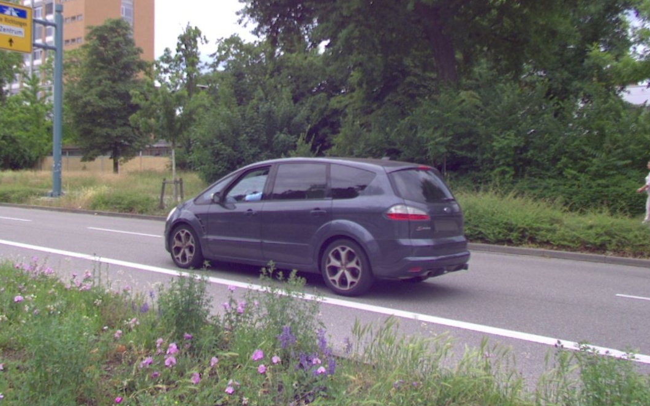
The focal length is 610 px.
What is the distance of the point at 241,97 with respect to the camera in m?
32.3

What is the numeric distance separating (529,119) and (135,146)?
26.8 meters

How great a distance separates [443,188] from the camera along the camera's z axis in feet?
21.8

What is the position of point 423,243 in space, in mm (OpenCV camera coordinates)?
(1016, 407, 6659)

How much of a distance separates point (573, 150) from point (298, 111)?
742 inches

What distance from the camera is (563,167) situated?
59.6ft

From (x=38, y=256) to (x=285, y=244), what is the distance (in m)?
4.80

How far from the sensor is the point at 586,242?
1187 centimetres

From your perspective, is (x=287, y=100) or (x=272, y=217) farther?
(x=287, y=100)

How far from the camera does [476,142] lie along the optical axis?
20357mm

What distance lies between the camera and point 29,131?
163 feet

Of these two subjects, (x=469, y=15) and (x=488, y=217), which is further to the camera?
(x=469, y=15)

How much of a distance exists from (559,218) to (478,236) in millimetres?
6552

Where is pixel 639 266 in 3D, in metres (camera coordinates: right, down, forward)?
(5.13, 0.98, 10.81)

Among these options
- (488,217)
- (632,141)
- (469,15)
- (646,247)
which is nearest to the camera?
(488,217)

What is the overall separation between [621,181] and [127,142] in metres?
30.7

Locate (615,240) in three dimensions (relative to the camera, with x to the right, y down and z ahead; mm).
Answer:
(5063, 606, 11430)

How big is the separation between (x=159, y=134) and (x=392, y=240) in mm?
13716

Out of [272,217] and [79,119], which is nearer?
[272,217]

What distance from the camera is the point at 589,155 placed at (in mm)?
18545

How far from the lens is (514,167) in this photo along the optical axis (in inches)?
761

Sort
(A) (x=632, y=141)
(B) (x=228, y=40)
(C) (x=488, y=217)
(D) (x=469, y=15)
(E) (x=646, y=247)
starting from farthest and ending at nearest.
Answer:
(B) (x=228, y=40) → (D) (x=469, y=15) → (A) (x=632, y=141) → (E) (x=646, y=247) → (C) (x=488, y=217)

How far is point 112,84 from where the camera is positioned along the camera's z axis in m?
40.7
